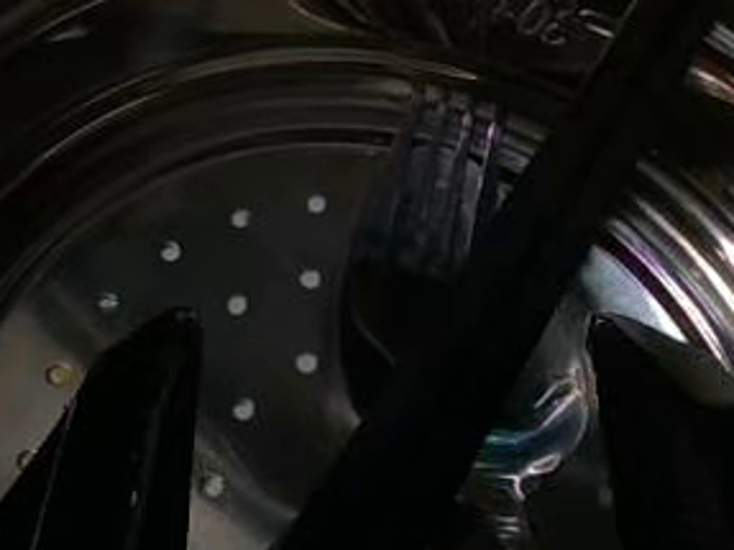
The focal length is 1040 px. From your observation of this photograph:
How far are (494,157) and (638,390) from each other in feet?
0.260

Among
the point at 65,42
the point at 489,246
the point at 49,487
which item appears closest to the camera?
the point at 49,487

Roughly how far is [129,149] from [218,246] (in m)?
0.023

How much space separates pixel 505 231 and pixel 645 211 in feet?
0.270

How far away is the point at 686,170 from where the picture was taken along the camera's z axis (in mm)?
179

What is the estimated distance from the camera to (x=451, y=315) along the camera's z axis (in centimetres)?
10.4

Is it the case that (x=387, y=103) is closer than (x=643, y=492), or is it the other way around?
(x=643, y=492)

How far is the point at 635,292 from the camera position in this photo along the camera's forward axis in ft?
0.610

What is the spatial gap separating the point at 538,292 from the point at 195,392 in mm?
36

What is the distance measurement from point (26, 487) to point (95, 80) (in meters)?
0.096

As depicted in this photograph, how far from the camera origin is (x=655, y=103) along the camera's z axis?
0.123m

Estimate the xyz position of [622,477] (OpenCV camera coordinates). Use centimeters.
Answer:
(2.3, 1.8, 9.7)

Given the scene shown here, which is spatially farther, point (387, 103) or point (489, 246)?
point (387, 103)

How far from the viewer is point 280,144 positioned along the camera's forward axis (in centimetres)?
17.0

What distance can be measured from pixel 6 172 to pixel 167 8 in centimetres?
3.7

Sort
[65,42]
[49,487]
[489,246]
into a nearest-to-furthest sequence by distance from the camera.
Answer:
[49,487]
[489,246]
[65,42]

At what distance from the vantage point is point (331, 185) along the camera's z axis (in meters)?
0.169

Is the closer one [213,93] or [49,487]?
[49,487]

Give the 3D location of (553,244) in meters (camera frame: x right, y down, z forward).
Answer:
(0.019, -0.003, 0.108)

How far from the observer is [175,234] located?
173mm

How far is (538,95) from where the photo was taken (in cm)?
18.0

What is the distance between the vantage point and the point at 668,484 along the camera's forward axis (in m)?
0.089

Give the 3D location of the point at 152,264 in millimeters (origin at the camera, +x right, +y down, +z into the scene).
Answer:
(-36, -2, 172)
